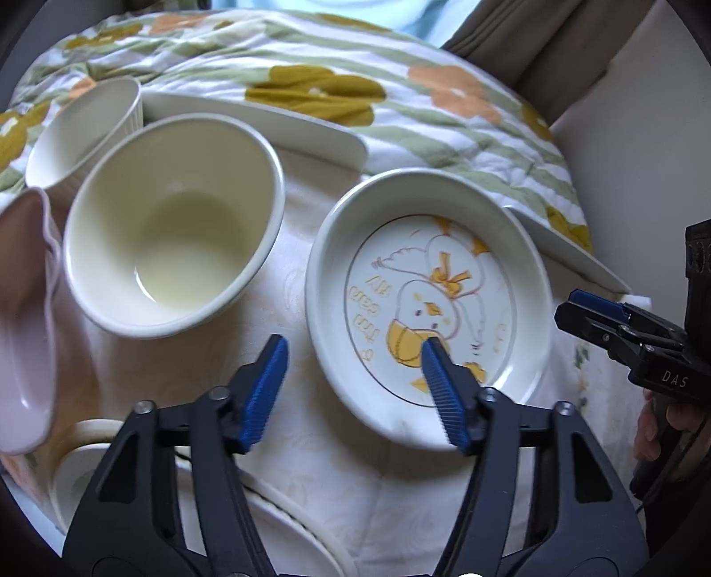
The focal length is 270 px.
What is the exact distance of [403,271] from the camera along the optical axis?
0.17 m

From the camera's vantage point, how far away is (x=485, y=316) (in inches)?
7.10

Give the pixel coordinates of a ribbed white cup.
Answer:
(85, 129)

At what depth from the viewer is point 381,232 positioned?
6.91 inches

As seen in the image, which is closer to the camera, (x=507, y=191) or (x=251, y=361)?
(x=251, y=361)

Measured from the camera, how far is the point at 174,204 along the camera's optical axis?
127mm

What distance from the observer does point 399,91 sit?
533mm

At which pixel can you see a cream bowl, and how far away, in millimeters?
[173,240], 134 millimeters

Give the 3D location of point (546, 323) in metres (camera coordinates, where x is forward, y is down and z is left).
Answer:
(0.162, 0.037, -0.141)

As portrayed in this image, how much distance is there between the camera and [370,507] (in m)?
0.12

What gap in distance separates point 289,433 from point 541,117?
1244mm

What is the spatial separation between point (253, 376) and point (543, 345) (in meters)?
0.19

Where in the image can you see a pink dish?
[22, 320]

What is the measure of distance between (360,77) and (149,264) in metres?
0.60

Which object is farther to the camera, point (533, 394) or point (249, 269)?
point (533, 394)

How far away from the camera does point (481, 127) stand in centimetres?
57.5

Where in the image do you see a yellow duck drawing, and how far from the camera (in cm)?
(427, 289), 17.4 cm

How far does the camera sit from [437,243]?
186 millimetres

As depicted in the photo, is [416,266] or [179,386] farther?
[416,266]

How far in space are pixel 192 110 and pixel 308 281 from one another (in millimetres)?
160

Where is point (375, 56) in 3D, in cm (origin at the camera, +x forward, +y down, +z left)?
(56.2, -58.3, -5.5)
